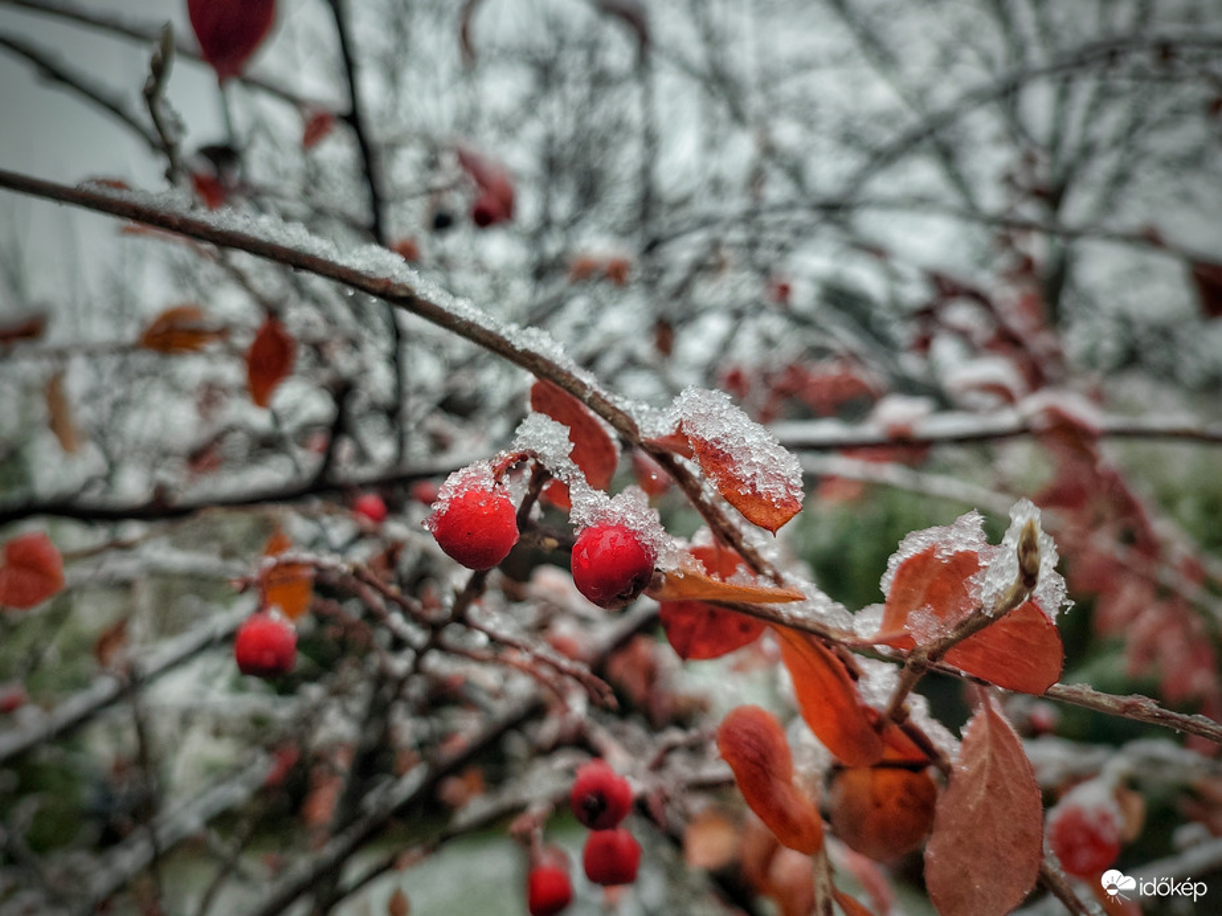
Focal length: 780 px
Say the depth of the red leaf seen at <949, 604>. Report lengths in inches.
approx. 3.1 in
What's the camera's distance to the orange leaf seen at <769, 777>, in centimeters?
approx. 8.8 cm
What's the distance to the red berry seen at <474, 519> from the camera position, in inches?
approx. 3.0 in
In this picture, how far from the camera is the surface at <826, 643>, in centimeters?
approx. 8.3 cm
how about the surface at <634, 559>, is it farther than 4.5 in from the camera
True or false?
false
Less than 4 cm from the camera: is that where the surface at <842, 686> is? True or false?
false
